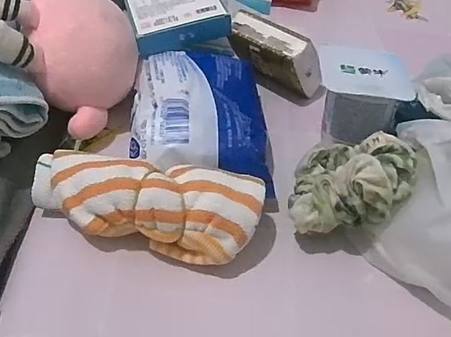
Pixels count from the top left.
Q: To reach the pink plush toy in this image, which way should the orange-striped rolled cloth at 154,206 go vertically?
A: up
Q: In the picture, is the blue wipes pack further left or further right than the green scrunchie?
A: left
Q: For the pink plush toy, the stationary target, which direction must the green scrunchie be moved horizontally in the image?
A: left
Q: From the viewpoint of the camera, is the orange-striped rolled cloth at 154,206 to the right or left of the small tub at 364,92?
A: left
